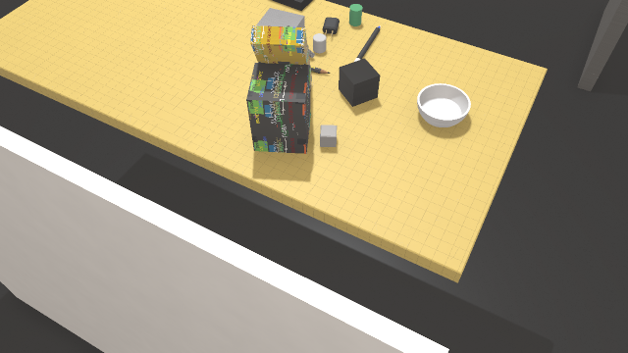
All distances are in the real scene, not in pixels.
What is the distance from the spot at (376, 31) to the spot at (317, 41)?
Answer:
About 136 mm.
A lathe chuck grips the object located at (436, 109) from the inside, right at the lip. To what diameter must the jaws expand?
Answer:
About 86 mm.
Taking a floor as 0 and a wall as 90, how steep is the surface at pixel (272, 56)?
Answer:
About 61°.
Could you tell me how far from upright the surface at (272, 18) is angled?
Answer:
About 90°.
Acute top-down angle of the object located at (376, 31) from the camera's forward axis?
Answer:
About 26°.
